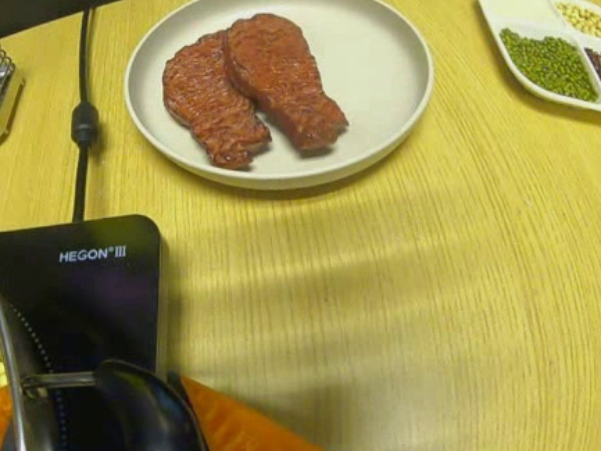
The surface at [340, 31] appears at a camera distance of 12.3 inches.
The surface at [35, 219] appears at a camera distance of 9.8 inches.
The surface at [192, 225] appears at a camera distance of 9.7 inches.
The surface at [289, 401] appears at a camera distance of 7.8 inches.
